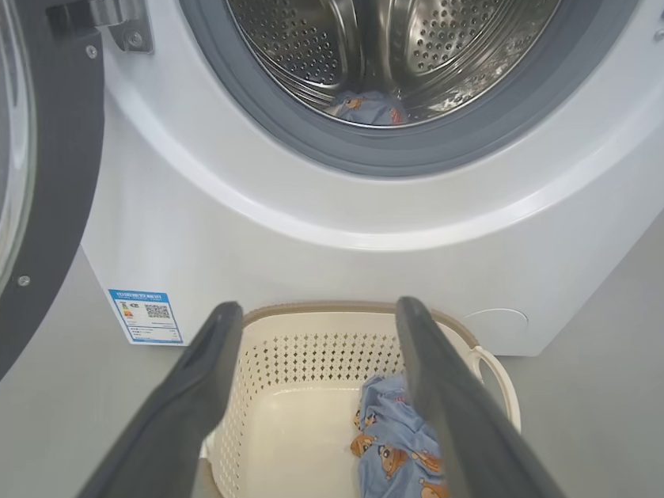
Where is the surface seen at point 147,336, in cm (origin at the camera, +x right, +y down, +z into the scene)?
(-24.0, 11.3, 51.0)

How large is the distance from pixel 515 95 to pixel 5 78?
348mm

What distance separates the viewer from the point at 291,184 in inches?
14.46

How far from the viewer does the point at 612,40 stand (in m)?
0.282

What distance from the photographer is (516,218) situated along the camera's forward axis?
1.256 ft

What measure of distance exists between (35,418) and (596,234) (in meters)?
0.664

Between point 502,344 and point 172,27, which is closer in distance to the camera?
point 172,27

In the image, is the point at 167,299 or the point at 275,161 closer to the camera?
the point at 275,161

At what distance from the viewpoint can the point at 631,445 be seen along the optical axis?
50.1 cm

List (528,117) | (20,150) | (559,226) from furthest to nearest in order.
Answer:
(559,226) → (528,117) → (20,150)

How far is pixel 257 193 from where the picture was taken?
0.372 meters

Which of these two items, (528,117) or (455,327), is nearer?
(528,117)

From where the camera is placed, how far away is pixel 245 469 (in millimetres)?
432

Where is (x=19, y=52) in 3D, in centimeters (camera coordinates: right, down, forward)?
(-15.5, -9.7, 18.5)

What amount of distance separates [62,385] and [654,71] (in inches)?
27.34

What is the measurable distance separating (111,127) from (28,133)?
0.105 m

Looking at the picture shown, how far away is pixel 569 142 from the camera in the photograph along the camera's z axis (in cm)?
34.0

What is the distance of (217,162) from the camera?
0.346 meters

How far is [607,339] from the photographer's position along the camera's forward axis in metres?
0.621

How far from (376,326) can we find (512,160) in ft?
0.788

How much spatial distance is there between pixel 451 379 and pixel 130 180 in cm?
34.1

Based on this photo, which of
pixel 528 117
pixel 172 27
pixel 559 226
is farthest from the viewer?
pixel 559 226

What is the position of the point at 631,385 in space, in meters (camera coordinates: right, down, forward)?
(0.435, 0.199, 0.565)
